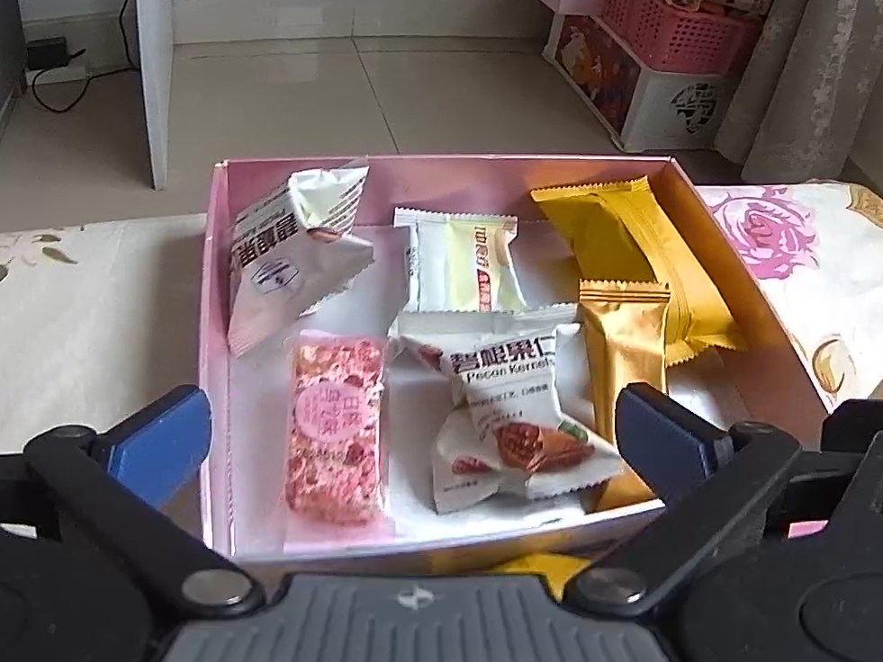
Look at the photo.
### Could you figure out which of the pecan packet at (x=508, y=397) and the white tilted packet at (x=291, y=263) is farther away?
the white tilted packet

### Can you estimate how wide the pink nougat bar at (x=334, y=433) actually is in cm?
~3.3 centimeters

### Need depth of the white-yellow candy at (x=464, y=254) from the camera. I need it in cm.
~32.6 centimeters

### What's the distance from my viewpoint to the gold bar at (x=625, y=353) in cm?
~26.5 centimeters

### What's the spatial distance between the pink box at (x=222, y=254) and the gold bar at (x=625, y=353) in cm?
~18.0 centimeters

